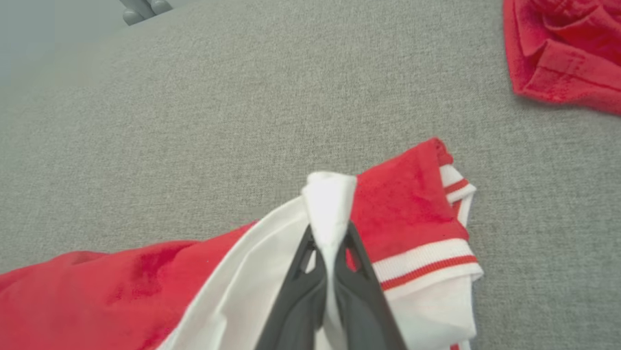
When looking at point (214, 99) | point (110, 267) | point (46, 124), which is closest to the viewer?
point (110, 267)

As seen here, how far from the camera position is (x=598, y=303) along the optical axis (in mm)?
115

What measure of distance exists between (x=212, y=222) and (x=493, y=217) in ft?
0.461

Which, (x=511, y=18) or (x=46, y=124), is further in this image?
(x=46, y=124)

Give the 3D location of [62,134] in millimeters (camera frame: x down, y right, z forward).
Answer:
(-35, -212, 294)

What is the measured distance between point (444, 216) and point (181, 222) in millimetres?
144

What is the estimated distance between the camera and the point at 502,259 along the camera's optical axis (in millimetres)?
132

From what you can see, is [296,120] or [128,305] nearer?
[128,305]

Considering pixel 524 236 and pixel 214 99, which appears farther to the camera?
pixel 214 99

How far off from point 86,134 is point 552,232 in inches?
12.53

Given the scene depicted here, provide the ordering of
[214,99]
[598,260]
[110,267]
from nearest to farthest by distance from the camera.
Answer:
[598,260] → [110,267] → [214,99]

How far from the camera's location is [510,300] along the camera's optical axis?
0.125 m

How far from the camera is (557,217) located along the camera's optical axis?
13.2 centimetres

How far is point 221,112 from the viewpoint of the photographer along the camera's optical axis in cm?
22.9

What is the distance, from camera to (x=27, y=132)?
1.066ft

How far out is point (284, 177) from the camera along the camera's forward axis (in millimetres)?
185

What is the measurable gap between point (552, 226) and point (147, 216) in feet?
0.692

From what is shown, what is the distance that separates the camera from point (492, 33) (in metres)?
0.186

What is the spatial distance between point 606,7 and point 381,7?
12.4cm

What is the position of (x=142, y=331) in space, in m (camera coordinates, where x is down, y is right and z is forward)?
(0.074, -0.079, 0.155)

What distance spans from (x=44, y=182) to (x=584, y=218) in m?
0.347

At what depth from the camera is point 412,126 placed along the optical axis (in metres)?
0.173

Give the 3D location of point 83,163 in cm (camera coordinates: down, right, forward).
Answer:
(-0.8, -17.1, 25.9)
